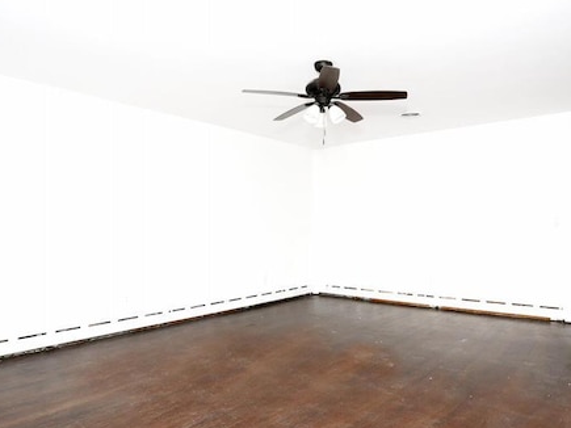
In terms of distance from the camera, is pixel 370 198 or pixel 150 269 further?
pixel 370 198

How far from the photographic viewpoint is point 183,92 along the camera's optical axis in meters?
4.55

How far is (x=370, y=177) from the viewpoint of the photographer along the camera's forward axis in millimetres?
6976

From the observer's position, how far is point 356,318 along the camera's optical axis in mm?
5559

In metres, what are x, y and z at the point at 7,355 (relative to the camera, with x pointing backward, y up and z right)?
(-4.02, -1.35, -2.65)

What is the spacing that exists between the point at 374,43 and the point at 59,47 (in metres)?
2.50

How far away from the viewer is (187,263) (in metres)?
5.58

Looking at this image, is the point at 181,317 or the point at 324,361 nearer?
the point at 324,361

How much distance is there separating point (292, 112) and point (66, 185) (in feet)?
8.29

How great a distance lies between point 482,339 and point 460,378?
1.36 metres

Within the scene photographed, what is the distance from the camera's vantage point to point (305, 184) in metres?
7.55

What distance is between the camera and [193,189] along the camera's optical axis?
5.71 metres

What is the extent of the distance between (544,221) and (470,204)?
3.14ft

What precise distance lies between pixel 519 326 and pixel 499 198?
68.0 inches

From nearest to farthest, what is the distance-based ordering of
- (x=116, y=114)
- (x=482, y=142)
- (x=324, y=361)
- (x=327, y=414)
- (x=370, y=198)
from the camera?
(x=327, y=414) → (x=324, y=361) → (x=116, y=114) → (x=482, y=142) → (x=370, y=198)

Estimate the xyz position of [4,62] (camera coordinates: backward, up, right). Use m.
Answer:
(-3.77, 1.31, -2.44)

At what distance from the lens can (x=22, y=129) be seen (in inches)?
166

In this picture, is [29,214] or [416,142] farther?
[416,142]

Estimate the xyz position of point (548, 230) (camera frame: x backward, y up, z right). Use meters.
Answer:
(-5.28, -0.22, 3.38)

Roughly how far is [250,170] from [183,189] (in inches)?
50.3

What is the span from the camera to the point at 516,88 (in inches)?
170

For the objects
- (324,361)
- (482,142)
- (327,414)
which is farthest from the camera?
(482,142)

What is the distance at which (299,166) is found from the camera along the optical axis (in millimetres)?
7436
